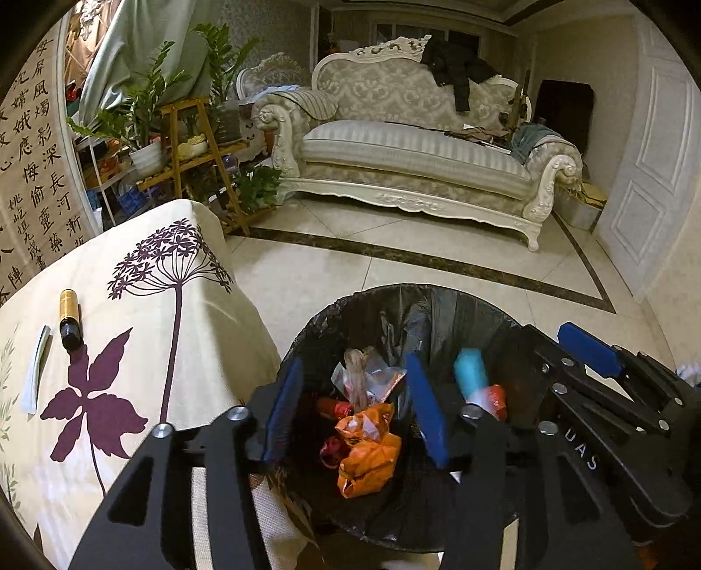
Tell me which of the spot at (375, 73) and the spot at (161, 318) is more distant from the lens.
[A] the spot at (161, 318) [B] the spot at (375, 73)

[B]

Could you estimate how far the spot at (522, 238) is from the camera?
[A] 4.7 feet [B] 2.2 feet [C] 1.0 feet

[A]

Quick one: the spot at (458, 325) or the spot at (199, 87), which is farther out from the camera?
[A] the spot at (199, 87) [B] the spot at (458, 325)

[A]

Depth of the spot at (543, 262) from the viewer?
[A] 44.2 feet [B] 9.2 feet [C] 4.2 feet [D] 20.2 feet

[C]

